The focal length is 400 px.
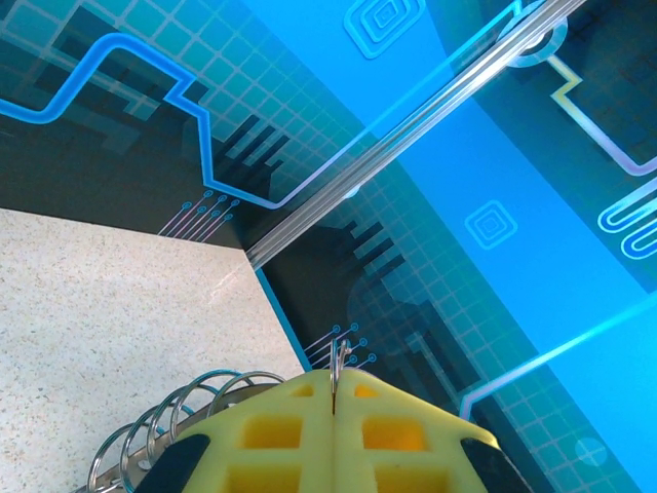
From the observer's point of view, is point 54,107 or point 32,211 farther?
point 32,211

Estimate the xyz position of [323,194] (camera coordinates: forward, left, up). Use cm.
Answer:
(89.8, 1.0, 11.5)

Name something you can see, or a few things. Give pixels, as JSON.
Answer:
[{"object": "ring", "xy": [338, 359]}]

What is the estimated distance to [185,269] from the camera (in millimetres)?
739

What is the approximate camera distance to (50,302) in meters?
0.493

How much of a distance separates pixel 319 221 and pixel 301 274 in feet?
0.431

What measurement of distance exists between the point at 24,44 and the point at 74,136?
0.122 metres

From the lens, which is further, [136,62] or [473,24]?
[473,24]

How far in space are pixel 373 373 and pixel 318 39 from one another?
623mm

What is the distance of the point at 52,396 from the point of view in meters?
0.429

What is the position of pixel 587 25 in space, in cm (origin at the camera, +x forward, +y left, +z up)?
(70.6, -46.3, 39.4)

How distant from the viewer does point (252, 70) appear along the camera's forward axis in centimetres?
54.5

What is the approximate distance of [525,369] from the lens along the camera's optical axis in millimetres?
696

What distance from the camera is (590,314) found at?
659mm

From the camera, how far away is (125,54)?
443 mm

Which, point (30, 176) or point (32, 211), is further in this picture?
point (32, 211)

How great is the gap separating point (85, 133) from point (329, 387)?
1.774 ft

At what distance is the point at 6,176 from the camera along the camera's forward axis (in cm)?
48.6
